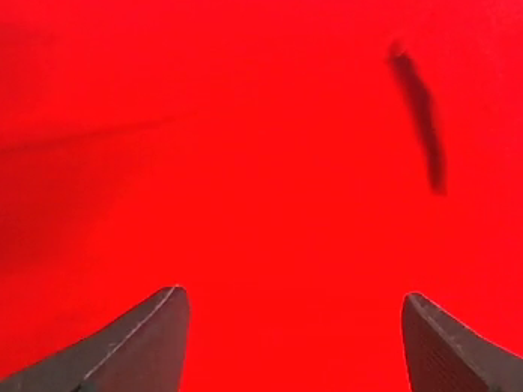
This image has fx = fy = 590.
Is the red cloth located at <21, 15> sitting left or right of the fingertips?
Left
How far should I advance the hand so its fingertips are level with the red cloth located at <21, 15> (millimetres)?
About 70 mm
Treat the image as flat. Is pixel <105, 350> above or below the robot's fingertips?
Below
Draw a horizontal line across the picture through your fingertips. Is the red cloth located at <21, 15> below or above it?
Above
